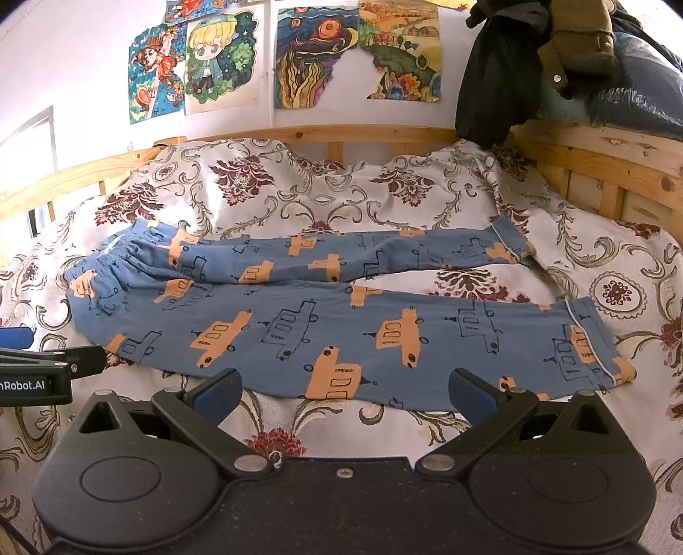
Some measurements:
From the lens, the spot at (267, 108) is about 86.7 centimetres away.
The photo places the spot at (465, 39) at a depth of 74.3 centimetres.
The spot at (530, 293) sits 35.5 centimetres from the camera.
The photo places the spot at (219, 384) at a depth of 10.5 centimetres.
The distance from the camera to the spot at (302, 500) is 4.5 centimetres.
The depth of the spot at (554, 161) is 61.6 centimetres.
